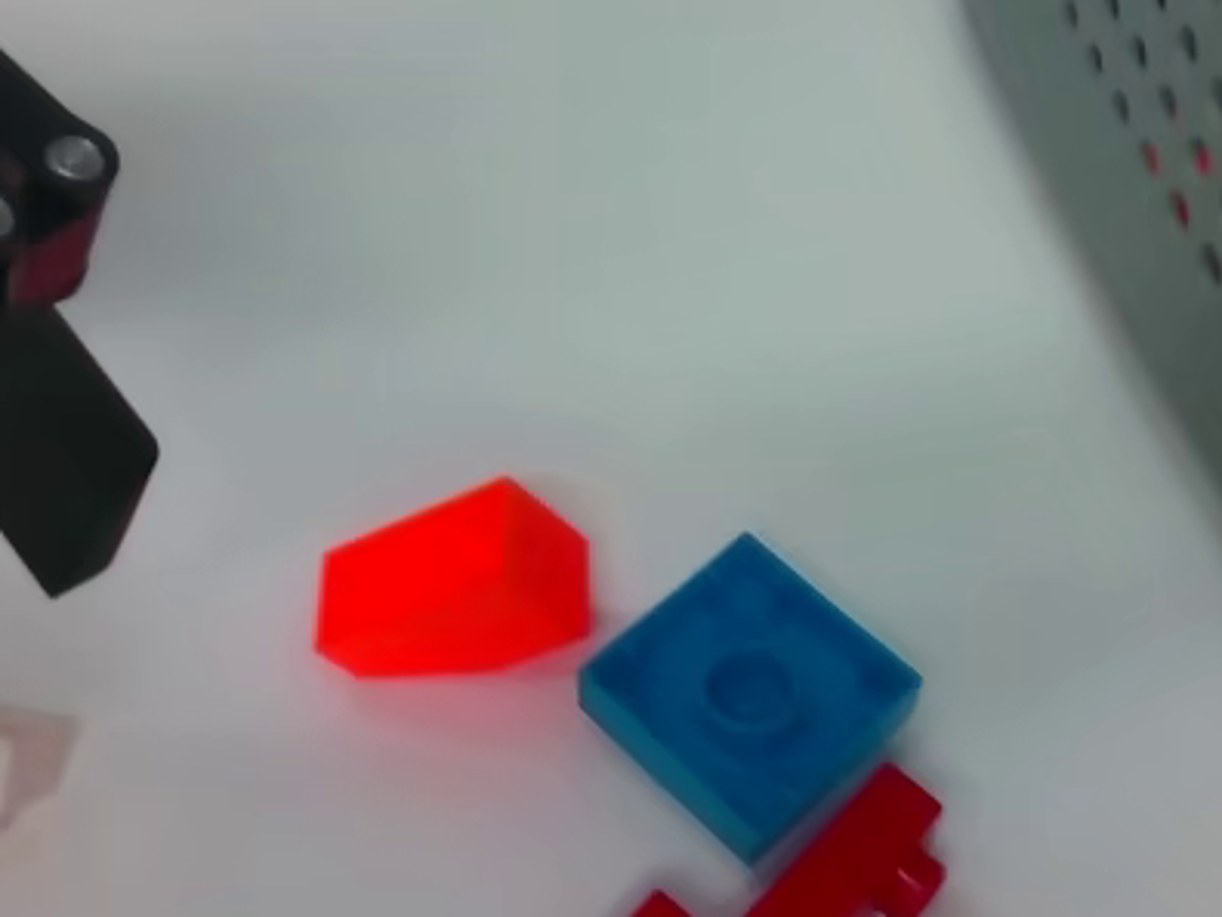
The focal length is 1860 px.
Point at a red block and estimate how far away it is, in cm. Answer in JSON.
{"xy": [476, 582], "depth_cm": 24.1}
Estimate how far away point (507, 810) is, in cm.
24.3
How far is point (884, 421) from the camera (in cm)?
28.5
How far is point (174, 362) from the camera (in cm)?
28.7
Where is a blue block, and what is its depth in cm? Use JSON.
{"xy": [751, 696], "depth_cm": 24.1}
